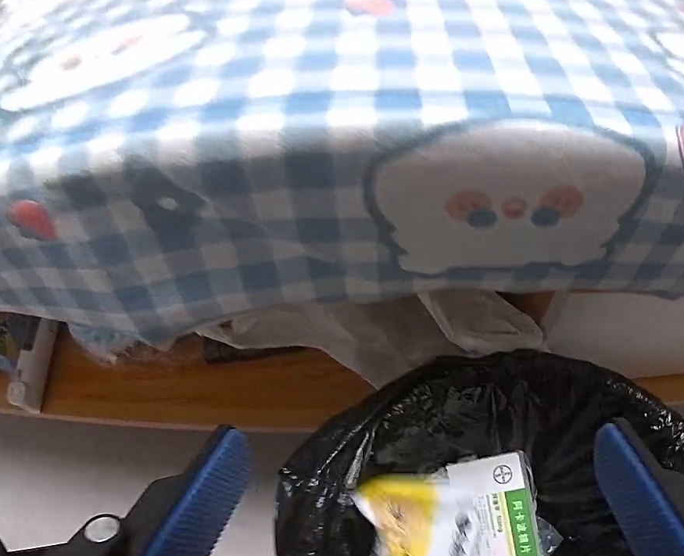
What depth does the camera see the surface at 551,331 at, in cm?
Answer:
Looks like 30.9 cm.
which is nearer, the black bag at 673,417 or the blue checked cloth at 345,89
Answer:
It looks like the blue checked cloth is nearer.
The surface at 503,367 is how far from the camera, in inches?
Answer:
I'd estimate 12.0 in.
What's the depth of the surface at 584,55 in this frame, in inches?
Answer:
6.8 in.
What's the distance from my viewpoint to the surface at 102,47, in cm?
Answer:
Looks like 20.9 cm.
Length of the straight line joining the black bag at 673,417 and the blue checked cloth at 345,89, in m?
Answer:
Looks like 0.299 m.
